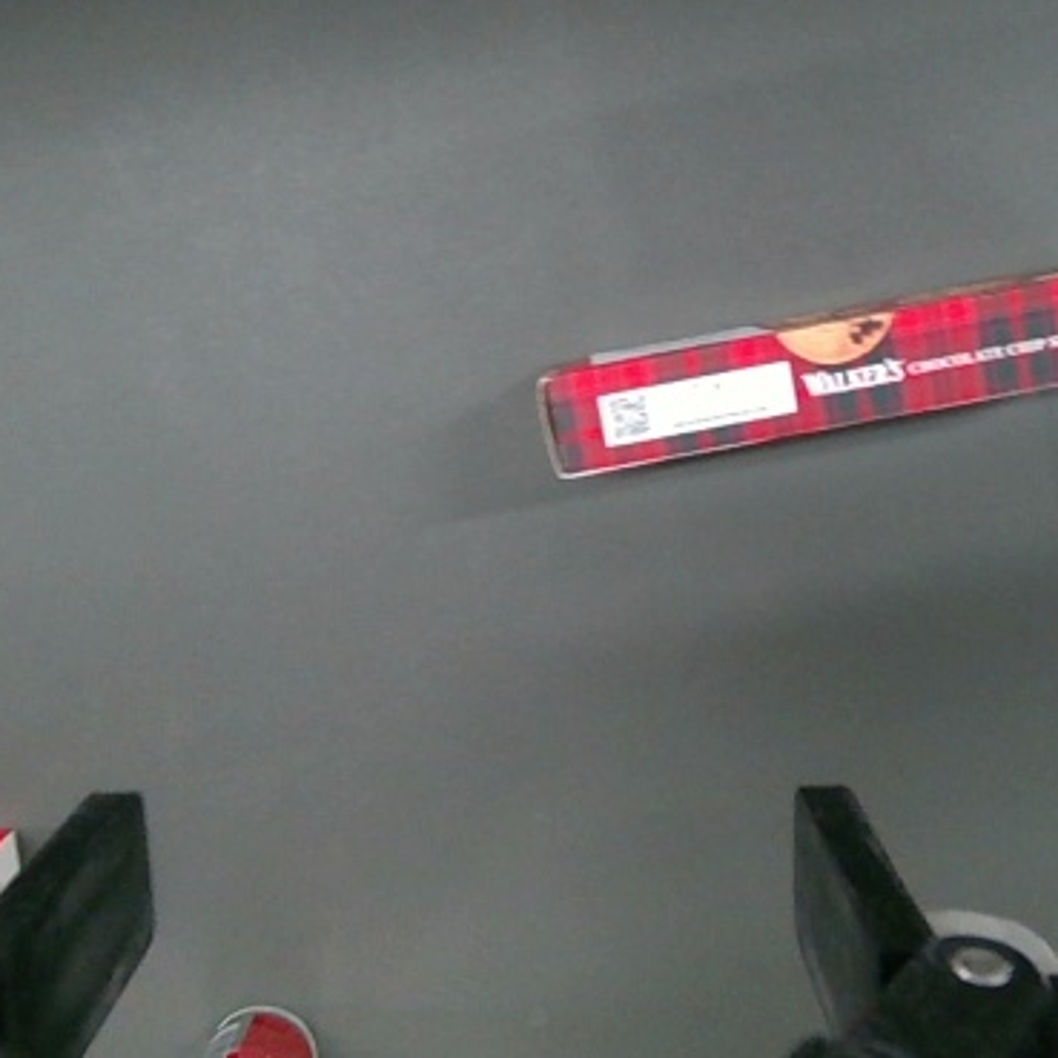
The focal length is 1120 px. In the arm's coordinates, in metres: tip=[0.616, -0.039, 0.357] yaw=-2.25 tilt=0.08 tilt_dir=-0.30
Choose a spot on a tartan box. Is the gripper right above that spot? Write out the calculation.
Tartan box: at (984, 342)
Going straight down, the gripper lands at: (537, 483)
Gap right in the image ≈ 0.171 m
Gap up in the image ≈ 0.064 m
Image right, in the arm's axes = (cos(yaw), sin(yaw)) = (cos(-2.25), sin(-2.25)) = (-0.628, -0.778)
Image up, in the arm's axes = (-sin(yaw), cos(yaw)) = (0.778, -0.628)
Move = gap right × image right + gap up × image up = 0.171 × (-0.628, -0.778) + 0.064 × (0.778, -0.628) = (-0.058, -0.173) m
Target = tip + move = (0.616, -0.039) + (-0.058, -0.173) = (0.558, -0.212) m
Distance to move = √((-0.058)² + (-0.173)²) = 0.182 m
Lined up (within 0.02 m)? 0.182 ≥ 0.02, so no
